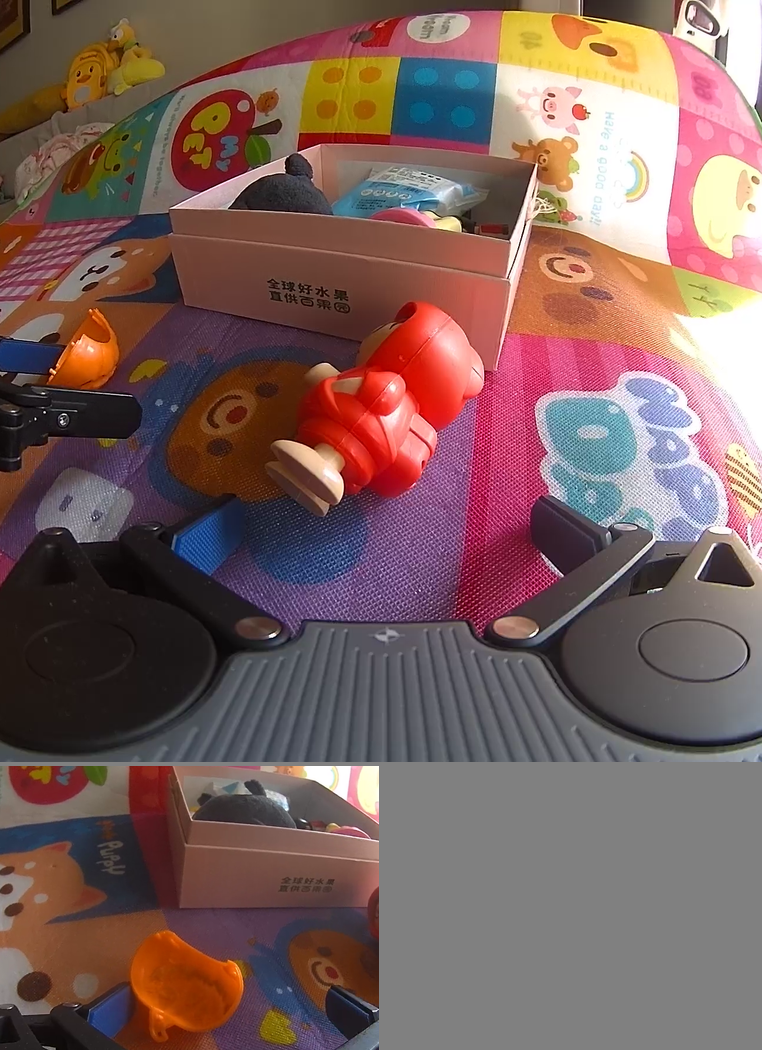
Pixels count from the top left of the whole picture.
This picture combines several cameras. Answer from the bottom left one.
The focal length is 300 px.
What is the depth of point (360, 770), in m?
0.496
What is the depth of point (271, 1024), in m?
0.153
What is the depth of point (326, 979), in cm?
18.5
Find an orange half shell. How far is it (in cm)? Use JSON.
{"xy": [184, 986], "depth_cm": 13.4}
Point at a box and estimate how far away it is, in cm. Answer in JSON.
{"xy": [288, 859], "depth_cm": 20.6}
